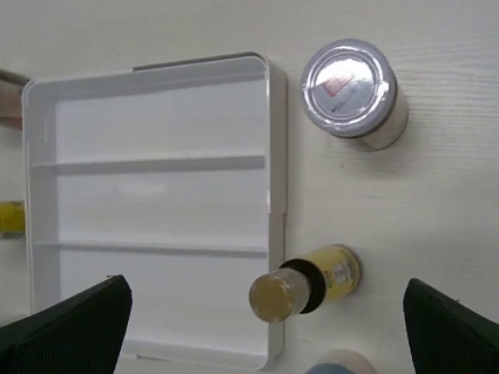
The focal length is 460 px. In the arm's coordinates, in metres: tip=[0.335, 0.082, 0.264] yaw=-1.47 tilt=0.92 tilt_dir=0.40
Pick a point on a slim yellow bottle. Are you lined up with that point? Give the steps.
Slim yellow bottle: pixel (323, 274)
Spot straight below the gripper: (386, 250)
Offset right in the picture ≈ -0.026 m
Offset up in the picture ≈ -0.012 m
Picture right, in the arm's axes = (cos(yaw), sin(yaw)) = (cos(-1.47), sin(-1.47)) = (0.101, -0.995)
Picture up, in the arm's axes = (-sin(yaw), cos(yaw)) = (0.995, 0.101)
Move = offset right × picture right + offset up × picture up = -0.026 × (0.101, -0.995) + (-0.012) × (0.995, 0.101) = (-0.015, 0.025) m
New position = tip + move = (0.335, 0.082) + (-0.015, 0.025) = (0.320, 0.107) m
Distance to move = √((-0.015)² + 0.025²) = 0.029 m
Lined up (within 0.02 m)? 0.029 ≥ 0.02, so no
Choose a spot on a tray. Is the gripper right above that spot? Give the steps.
Tray: pixel (156, 162)
Spot straight below the gripper: (386, 250)
Offset right in the picture ≈ -0.223 m
Offset up in the picture ≈ 0.081 m
Picture right, in the arm's axes = (cos(yaw), sin(yaw)) = (cos(-1.47), sin(-1.47)) = (0.101, -0.995)
Picture up, in the arm's axes = (-sin(yaw), cos(yaw)) = (0.995, 0.101)
Move = offset right × picture right + offset up × picture up = -0.223 × (0.101, -0.995) + 0.081 × (0.995, 0.101) = (0.058, 0.230) m
New position = tip + move = (0.335, 0.082) + (0.058, 0.230) = (0.393, 0.312) m
Distance to move = √(0.058² + 0.230²) = 0.237 m
Lined up (within 0.02 m)? 0.237 ≥ 0.02, so no
